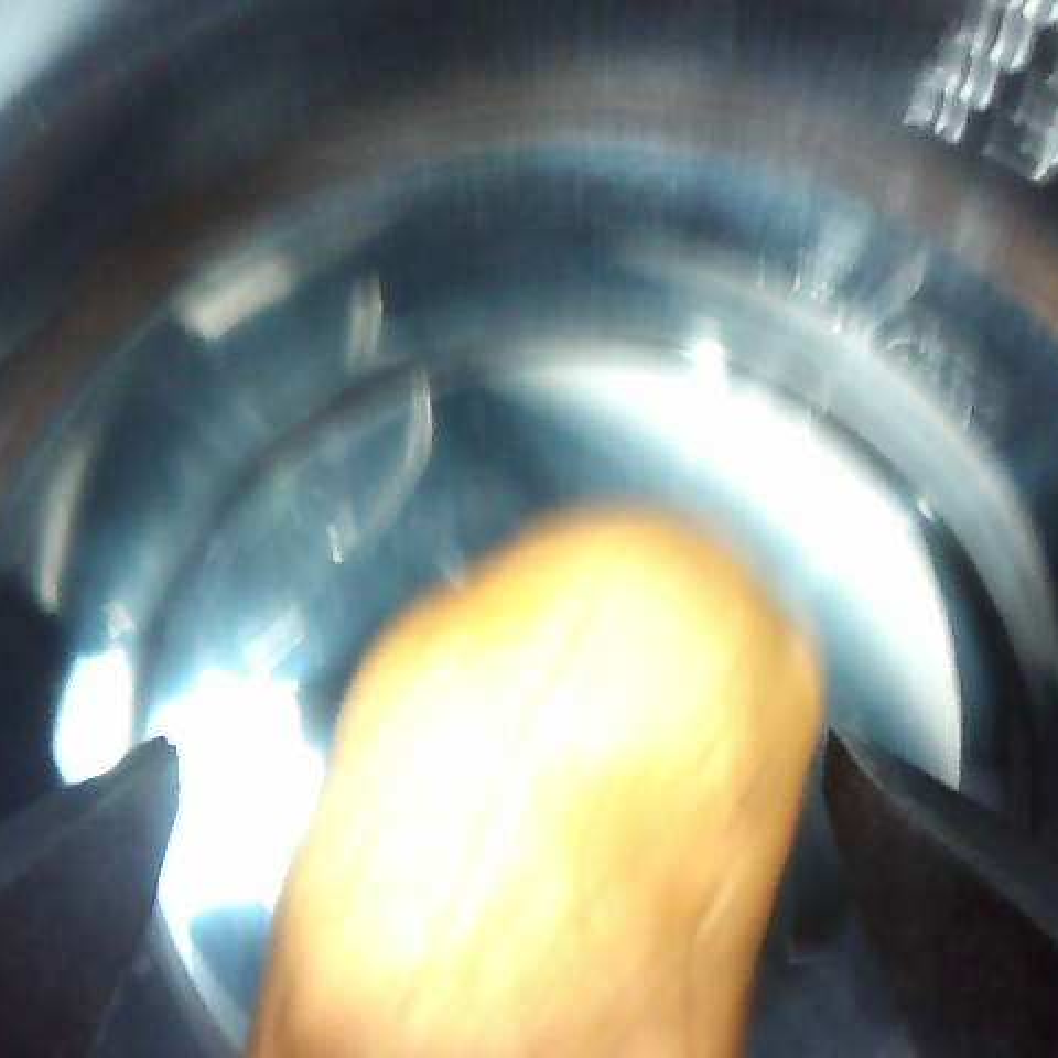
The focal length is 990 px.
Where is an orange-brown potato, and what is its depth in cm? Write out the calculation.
Position in the image: (541, 805)
Edges: (331, 754), (783, 864)
Apparent size = √((783 − 331)² + (864 − 754)²) = 465 px
True size ≈ 4.1 cm
Depth = focal length × true size / apparent size = 990 × 4.1 / 465 = 8.7 cm
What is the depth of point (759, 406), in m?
0.155
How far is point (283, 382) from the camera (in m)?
0.157
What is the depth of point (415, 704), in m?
0.088
